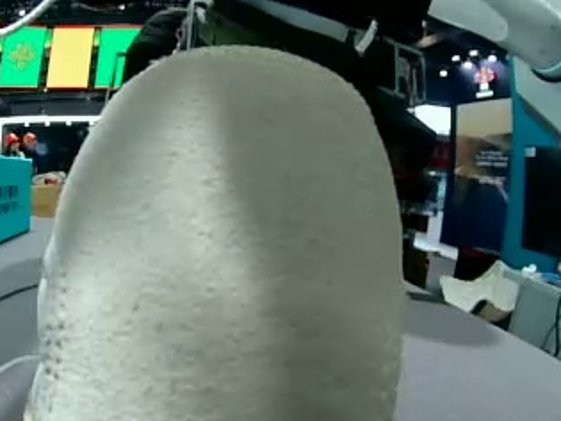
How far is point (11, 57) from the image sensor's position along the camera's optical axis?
4135 millimetres

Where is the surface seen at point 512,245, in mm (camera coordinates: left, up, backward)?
(-1514, -139, -2113)

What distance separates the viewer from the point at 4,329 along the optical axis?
0.199m

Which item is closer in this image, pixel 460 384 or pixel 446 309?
pixel 460 384

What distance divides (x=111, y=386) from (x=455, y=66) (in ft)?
18.381

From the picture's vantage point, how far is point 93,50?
4664mm

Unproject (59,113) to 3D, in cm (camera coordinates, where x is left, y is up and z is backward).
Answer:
(288.7, 146.1, -440.0)

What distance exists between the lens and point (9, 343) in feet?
0.595

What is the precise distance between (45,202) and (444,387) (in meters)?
3.140

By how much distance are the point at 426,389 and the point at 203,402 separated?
205 millimetres

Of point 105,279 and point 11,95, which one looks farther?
point 11,95

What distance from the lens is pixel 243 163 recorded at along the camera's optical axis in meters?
0.060

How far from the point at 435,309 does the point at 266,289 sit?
40.2 cm

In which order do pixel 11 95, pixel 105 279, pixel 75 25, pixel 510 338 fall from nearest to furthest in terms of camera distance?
pixel 105 279 < pixel 510 338 < pixel 11 95 < pixel 75 25

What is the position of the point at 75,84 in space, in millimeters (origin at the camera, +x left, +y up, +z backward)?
(2724, 1897, -4537)

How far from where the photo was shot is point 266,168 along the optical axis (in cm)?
6.1

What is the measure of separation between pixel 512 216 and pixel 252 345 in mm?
2571

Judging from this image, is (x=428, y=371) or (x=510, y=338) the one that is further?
(x=510, y=338)

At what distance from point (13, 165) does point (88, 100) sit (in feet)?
15.958

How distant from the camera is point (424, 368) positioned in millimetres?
236

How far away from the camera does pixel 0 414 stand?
0.114 m

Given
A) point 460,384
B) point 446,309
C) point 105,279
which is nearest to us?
point 105,279

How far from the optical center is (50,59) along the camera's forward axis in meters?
4.403
